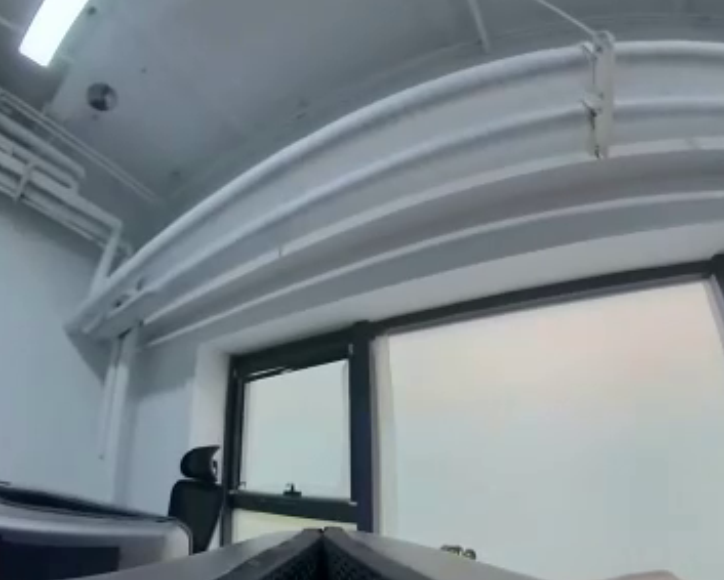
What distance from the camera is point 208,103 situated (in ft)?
6.177

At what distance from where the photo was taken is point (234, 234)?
1.288 meters

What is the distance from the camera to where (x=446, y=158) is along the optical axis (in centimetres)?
100.4

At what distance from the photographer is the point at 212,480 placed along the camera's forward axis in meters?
1.053

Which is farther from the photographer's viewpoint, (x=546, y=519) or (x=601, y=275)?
(x=601, y=275)

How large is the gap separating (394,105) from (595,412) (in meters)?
1.257

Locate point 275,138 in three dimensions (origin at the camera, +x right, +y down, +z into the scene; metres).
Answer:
(-0.557, -1.065, 2.100)

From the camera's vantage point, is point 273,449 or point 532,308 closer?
point 532,308

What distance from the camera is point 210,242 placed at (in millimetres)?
1387

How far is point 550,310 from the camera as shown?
1.277 metres

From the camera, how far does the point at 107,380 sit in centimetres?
166.6

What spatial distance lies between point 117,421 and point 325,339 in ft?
4.802

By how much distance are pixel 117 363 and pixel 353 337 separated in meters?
1.634

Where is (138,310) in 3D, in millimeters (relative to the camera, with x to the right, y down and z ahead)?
(-1333, 54, 1607)

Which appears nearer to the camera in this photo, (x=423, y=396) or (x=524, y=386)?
(x=524, y=386)

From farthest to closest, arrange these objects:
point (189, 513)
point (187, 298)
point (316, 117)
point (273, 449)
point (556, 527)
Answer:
1. point (316, 117)
2. point (187, 298)
3. point (273, 449)
4. point (189, 513)
5. point (556, 527)

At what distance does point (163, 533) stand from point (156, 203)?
3.012 m

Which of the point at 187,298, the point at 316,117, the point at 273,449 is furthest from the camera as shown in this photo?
the point at 316,117

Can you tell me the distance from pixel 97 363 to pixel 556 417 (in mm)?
2827

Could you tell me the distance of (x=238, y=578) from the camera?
0.049 m

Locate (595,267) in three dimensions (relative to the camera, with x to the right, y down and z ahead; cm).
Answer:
(92.5, -13.8, 113.9)

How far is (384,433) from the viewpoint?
1.287 m

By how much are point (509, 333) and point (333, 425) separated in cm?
91.6
